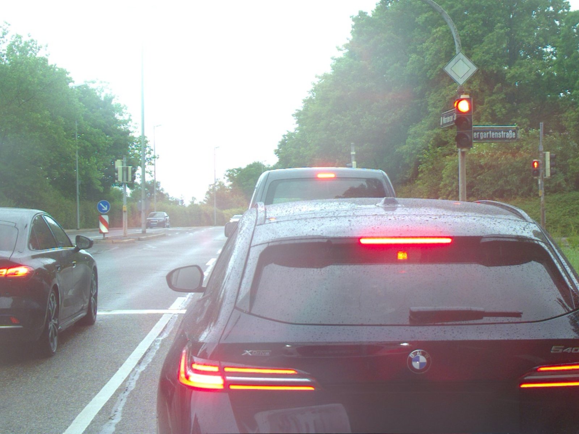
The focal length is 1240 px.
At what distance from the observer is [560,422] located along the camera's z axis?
4203mm

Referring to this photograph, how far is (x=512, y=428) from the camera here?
410cm

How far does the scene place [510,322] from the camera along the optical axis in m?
4.20

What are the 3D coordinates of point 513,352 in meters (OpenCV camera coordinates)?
(0.74, 0.44, 4.07)

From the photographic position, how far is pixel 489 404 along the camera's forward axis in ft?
13.6

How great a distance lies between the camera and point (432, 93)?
223 feet

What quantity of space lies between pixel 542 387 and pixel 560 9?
58.0 metres

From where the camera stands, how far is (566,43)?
2316 inches

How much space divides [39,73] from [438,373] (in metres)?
78.1

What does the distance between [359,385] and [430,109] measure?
216 feet

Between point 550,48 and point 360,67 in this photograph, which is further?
point 360,67

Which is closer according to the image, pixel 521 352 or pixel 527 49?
pixel 521 352

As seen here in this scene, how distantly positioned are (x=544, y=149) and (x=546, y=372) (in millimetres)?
46636

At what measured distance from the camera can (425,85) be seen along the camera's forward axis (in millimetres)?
66575

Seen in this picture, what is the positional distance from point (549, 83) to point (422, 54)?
674cm

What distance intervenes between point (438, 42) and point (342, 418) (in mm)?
58821

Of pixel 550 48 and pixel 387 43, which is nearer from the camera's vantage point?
pixel 550 48

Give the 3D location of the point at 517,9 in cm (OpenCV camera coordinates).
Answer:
(1172, -1057, 6353)

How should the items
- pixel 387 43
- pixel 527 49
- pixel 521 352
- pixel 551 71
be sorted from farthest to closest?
1. pixel 387 43
2. pixel 527 49
3. pixel 551 71
4. pixel 521 352

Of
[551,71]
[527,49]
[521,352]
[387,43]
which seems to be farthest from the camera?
[387,43]

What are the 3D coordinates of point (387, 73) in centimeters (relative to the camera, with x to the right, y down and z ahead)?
(523, -764, 6642)

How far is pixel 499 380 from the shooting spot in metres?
4.16

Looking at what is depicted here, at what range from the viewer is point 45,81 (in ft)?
261
